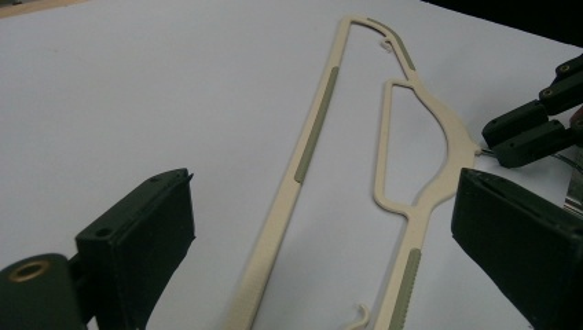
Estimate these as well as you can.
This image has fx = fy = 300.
> the spot at <117, 304> vs the spot at <85, 19>, which is further away
A: the spot at <85, 19>
B: the spot at <117, 304>
A
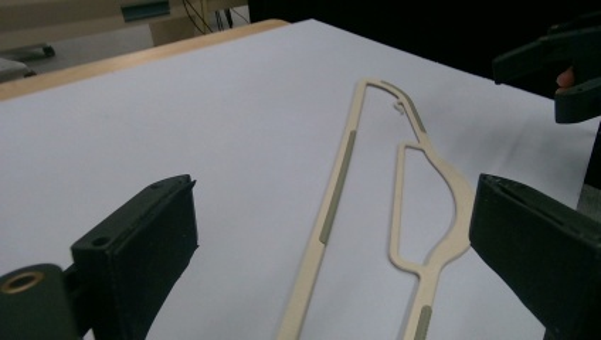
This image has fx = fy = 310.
> the spot at <569, 221> vs the spot at <23, 132>, which is further away
A: the spot at <23, 132>
B: the spot at <569, 221>
A
